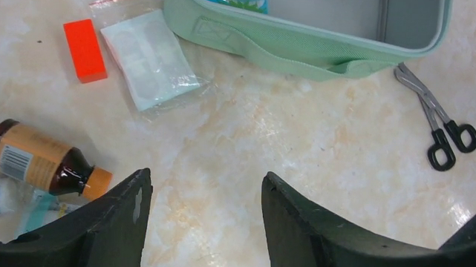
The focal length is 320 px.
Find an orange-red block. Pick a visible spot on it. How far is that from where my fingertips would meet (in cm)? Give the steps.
Where the fingertips would meet: pixel (203, 180), depth ≈ 14.9 cm
Orange-red block: pixel (87, 60), depth ≈ 28.5 cm
Forward = object depth − fingertip depth = 28.5 − 14.9 = 13.6 cm
Right of the fingertips ≈ -10.3 cm
Down from the fingertips ≈ -8.9 cm
Straight-line distance = √(forward² + right² + down²) = √(13.6² + (-10.3)² + (-8.9)²) = 19.2 cm
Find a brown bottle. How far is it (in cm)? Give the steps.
Position in the image: (35, 159)
Edge pixels: (37, 187), (56, 140)
Size in pixels = √((56 − 37)² + (187 − 140)²) = 51 px
True size ≈ 4.1 cm
Depth = focal length × true size / size in pixels = 320 × 4.1 / 51 = 25.7 cm
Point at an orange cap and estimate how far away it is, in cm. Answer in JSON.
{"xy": [99, 181], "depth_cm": 27.3}
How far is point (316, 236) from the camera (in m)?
0.078
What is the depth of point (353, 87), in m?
0.361
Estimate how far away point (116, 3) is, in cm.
31.7
